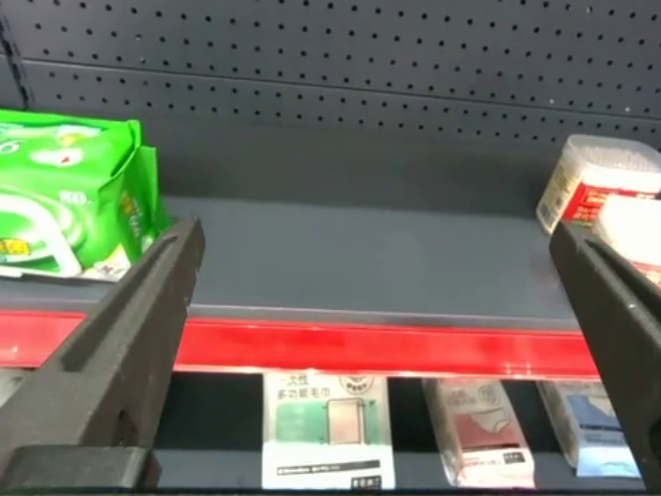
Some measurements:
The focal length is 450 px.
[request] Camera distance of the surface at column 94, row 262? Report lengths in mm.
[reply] 302 mm
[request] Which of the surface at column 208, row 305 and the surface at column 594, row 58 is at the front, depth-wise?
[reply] the surface at column 208, row 305
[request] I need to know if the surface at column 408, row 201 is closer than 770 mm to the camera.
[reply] yes
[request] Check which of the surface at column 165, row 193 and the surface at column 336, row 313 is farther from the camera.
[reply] the surface at column 165, row 193
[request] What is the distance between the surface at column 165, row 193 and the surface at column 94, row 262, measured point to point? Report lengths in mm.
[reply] 126 mm
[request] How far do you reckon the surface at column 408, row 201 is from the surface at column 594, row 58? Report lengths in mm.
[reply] 281 mm
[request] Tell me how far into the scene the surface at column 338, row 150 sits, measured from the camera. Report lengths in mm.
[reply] 500 mm
